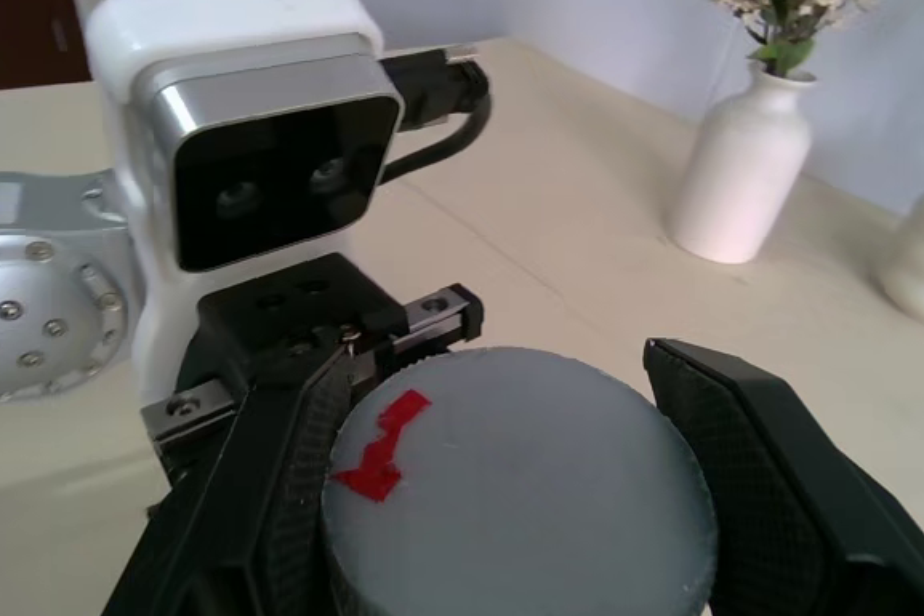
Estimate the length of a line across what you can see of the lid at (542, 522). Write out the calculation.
Actual size: about 4.6 cm
Edge pixels: (324, 522), (716, 522)
Apparent size = 716 - 324 = 392 px
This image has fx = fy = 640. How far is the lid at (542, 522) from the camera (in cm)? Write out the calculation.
Distance = focal length * actual size / apparent size = 640 * 4.6 / 392 = 7.5 cm
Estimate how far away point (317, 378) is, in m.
0.089
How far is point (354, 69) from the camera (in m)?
0.106
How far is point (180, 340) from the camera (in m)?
0.140
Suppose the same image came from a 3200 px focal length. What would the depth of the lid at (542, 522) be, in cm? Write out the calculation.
Distance = focal length * actual size / apparent size = 3200 * 4.6 / 392 = 37.6 cm
